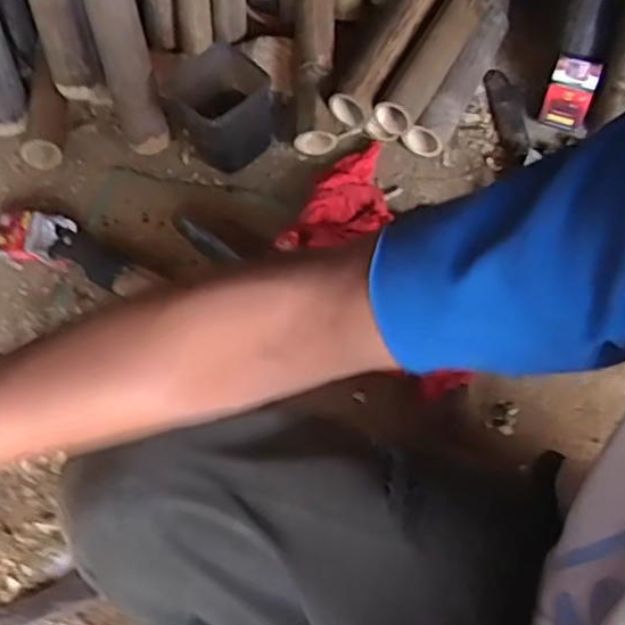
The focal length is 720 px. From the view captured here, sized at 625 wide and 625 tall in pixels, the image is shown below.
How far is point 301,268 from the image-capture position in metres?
0.352

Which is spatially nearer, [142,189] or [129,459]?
[129,459]

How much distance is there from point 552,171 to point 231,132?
0.672 metres

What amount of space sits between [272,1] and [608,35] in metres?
0.496

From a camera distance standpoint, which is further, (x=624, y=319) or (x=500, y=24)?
(x=500, y=24)

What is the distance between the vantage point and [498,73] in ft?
3.447

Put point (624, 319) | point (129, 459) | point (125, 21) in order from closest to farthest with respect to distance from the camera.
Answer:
point (624, 319) → point (129, 459) → point (125, 21)

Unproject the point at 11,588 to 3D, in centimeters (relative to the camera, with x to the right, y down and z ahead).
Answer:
(-31.6, 28.9, 74.7)

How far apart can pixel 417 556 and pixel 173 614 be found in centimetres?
13.4

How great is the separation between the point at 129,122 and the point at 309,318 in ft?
2.363

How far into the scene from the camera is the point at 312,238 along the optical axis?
0.870 m

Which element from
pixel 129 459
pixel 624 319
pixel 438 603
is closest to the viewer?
pixel 624 319

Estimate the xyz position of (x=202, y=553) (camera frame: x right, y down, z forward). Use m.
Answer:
(-0.053, 0.116, 0.342)

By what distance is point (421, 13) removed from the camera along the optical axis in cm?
98.6

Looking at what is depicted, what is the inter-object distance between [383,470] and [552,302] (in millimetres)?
166

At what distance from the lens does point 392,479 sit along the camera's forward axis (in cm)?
40.1

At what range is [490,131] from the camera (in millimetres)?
1004

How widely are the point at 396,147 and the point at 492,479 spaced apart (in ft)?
1.999

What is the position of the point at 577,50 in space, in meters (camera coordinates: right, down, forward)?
(0.359, -0.354, 0.972)

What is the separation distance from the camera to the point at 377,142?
100.3 cm

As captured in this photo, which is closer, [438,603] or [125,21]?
[438,603]

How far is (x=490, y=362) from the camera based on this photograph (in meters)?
0.315

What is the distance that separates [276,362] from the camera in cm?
36.0
